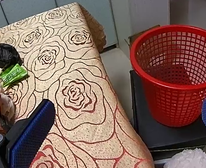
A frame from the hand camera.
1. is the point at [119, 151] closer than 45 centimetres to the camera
Yep
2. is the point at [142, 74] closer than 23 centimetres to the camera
Nope
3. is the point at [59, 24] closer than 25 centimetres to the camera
Nope
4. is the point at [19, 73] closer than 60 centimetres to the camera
Yep
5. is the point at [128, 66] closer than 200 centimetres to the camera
Yep
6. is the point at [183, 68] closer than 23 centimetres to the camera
Nope
